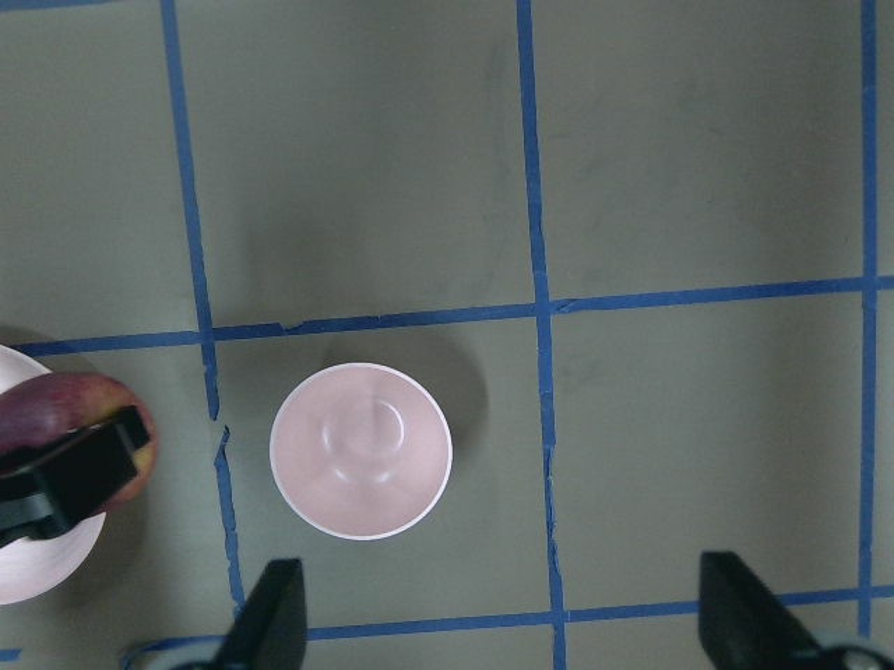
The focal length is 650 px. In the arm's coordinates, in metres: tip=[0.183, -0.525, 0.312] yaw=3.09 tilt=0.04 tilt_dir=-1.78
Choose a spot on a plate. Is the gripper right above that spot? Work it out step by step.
Plate: pixel (361, 447)
Spot straight below the gripper: (467, 390)
Gap right in the picture ≈ -0.078 m
Gap up in the picture ≈ -0.040 m
Picture right, in the arm's axes = (cos(yaw), sin(yaw)) = (cos(3.09), sin(3.09)) = (-0.999, 0.052)
Picture up, in the arm's axes = (-sin(yaw), cos(yaw)) = (-0.052, -0.999)
Move = gap right × picture right + gap up × picture up = -0.078 × (-0.999, 0.052) + (-0.040) × (-0.052, -0.999) = (0.080, 0.036) m
Target = tip + move = (0.183, -0.525) + (0.080, 0.036) = (0.263, -0.489) m
Distance to move = √(0.080² + 0.036²) = 0.088 m
Lined up (within 0.02 m)? 0.088 ≥ 0.02, so no
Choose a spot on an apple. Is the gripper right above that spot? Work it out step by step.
Apple: pixel (53, 404)
Spot straight below the gripper: (467, 390)
Gap right in the picture ≈ -0.204 m
Gap up in the picture ≈ 0.020 m (measured in the arm's xy plane; from this camera angle, the point appears below the landing spot)
Picture right, in the arm's axes = (cos(yaw), sin(yaw)) = (cos(3.09), sin(3.09)) = (-0.999, 0.052)
Picture up, in the arm's axes = (-sin(yaw), cos(yaw)) = (-0.052, -0.999)
Move = gap right × picture right + gap up × picture up = -0.204 × (-0.999, 0.052) + 0.020 × (-0.052, -0.999) = (0.203, -0.031) m
Target = tip + move = (0.183, -0.525) + (0.203, -0.031) = (0.386, -0.556) m
Distance to move = √(0.203² + (-0.031)²) = 0.205 m
Lined up (within 0.02 m)? 0.205 ≥ 0.02, so no
